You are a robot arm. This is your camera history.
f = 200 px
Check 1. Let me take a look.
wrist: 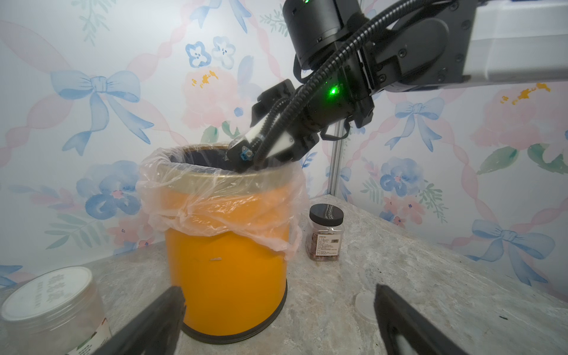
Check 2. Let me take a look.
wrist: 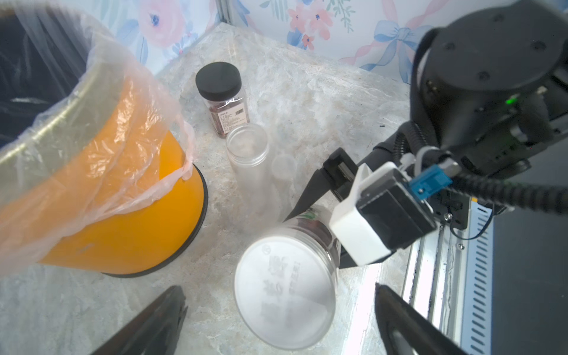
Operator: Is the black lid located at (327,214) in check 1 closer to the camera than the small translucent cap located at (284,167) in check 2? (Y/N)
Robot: N
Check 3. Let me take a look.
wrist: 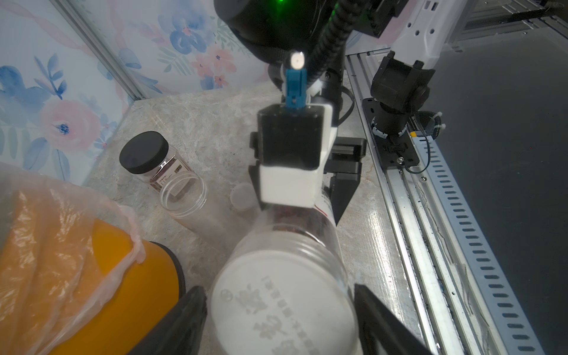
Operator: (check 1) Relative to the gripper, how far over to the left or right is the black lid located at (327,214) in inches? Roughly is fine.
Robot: right by 5 inches
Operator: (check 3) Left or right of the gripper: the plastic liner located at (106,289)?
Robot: left
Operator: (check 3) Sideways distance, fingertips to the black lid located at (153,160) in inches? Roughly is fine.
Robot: left by 9 inches
